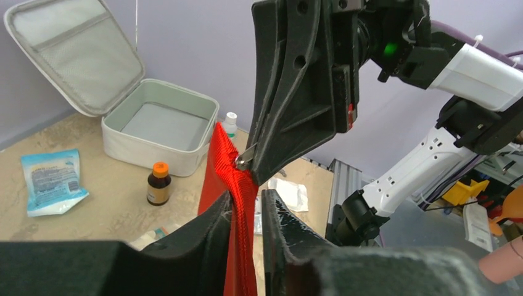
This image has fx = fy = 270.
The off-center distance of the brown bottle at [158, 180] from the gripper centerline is 19.9 centimetres left.
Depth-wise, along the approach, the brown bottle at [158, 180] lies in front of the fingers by 22.2 centimetres.
